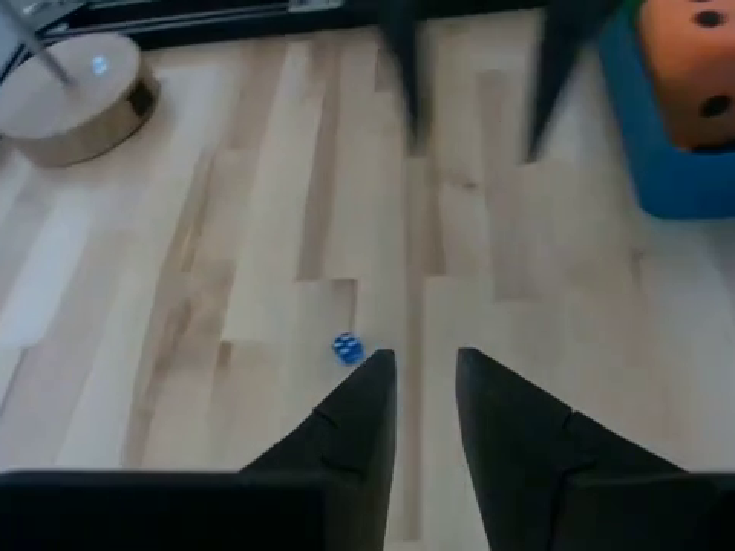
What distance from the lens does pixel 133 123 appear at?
0.446 metres

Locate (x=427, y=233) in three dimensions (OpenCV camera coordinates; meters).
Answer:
(0.042, -0.029, 0.341)

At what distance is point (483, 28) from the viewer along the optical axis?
0.444 metres

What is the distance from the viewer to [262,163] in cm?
40.2

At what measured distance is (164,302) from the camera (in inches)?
13.71

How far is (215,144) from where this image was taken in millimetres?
424

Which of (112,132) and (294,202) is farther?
(112,132)

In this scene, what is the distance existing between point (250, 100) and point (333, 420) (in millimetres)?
426

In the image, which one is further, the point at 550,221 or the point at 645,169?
the point at 550,221

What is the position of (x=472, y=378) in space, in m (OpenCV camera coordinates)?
(0.019, 0.019, 0.090)

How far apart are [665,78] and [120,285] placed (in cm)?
39.0

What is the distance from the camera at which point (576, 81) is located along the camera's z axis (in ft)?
1.283

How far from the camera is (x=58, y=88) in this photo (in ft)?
1.472

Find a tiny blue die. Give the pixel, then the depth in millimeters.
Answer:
[345, 348], 299 millimeters

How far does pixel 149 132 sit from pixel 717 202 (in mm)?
442

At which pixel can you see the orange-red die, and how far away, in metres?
(723, 60), 0.278 metres

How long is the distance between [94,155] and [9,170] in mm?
84

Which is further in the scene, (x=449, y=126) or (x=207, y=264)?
(x=449, y=126)

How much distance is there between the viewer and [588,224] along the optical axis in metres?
0.322
